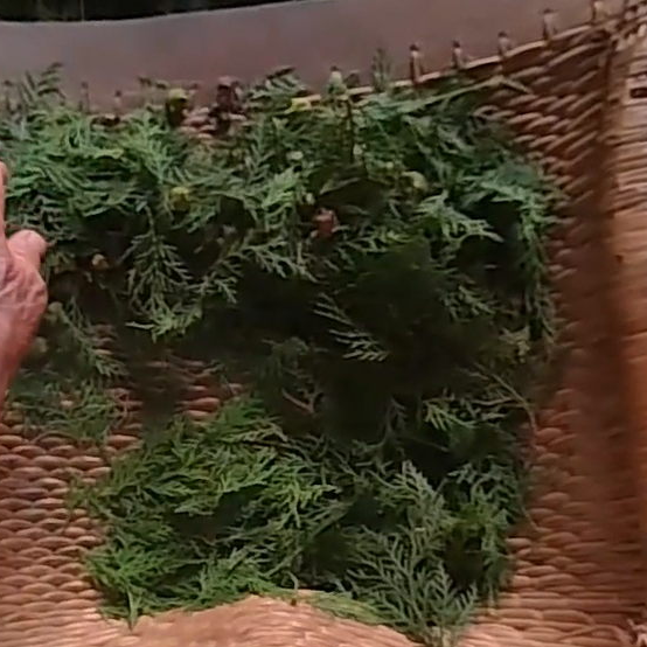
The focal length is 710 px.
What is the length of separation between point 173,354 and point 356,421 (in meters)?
0.118

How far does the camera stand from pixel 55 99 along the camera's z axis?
458 millimetres

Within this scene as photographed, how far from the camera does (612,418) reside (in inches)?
14.78

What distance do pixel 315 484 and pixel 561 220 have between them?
0.200 meters

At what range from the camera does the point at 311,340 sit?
0.437 m

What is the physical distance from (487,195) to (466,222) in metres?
0.019

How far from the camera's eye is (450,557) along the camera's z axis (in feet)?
1.287

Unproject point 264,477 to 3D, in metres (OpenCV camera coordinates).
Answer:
(-0.036, 0.095, 0.424)

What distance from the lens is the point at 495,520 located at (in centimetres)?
41.3

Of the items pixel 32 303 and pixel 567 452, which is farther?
pixel 567 452

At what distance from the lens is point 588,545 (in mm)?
380

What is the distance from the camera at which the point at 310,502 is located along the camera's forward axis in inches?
16.34

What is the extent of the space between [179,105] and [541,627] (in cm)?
37.1

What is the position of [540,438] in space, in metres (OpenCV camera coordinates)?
(0.117, 0.068, 0.419)

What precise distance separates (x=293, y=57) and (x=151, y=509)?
29.7 cm

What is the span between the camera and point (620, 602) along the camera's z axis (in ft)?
1.164

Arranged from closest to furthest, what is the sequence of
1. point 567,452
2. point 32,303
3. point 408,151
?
point 32,303
point 567,452
point 408,151

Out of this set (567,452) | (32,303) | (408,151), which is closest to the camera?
(32,303)

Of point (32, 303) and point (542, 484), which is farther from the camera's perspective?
point (542, 484)

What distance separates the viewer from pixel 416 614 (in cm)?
37.5

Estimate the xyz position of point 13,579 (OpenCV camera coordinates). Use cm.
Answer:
(-17.7, 14.5, 36.3)

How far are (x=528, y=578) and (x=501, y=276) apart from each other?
0.169m

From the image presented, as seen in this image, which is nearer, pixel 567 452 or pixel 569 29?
pixel 567 452
